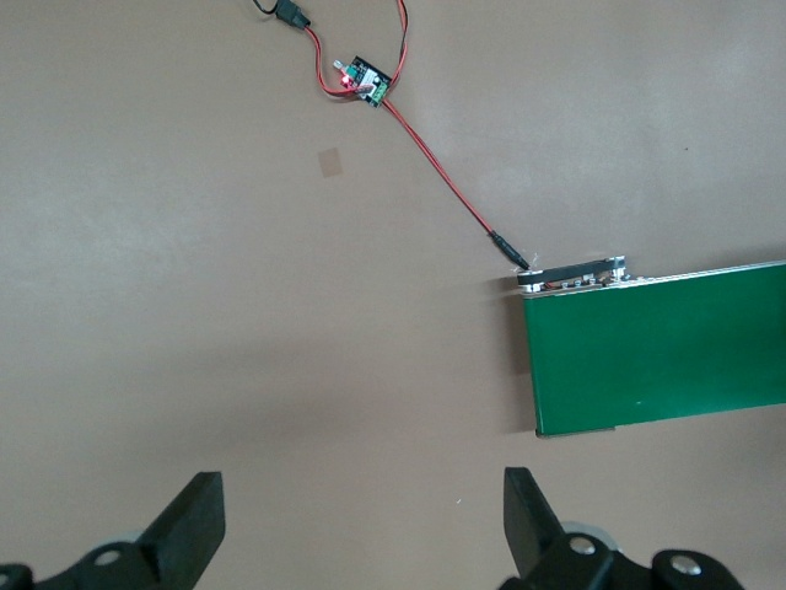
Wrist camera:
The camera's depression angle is 83 degrees.
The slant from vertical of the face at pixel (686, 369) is 88 degrees.
